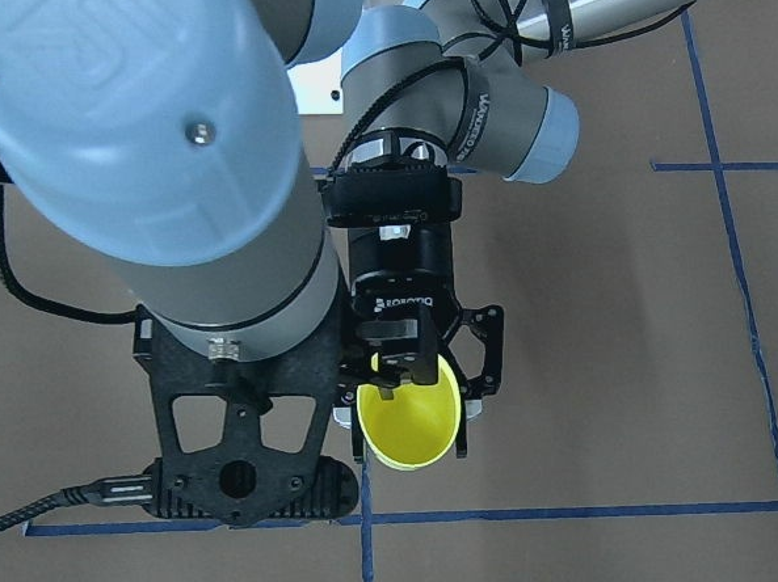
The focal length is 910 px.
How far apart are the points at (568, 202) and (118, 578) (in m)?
0.601
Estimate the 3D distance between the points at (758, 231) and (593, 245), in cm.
18.5
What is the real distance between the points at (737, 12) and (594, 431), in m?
0.609
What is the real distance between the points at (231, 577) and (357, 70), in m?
0.442
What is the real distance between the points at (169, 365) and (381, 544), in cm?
46.8
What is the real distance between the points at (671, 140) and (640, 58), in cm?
12.6
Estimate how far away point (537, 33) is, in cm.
77.5
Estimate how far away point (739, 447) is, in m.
0.882
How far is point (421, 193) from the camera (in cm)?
62.8
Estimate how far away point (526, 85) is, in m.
0.704
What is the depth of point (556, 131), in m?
0.708
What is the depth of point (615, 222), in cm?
98.1
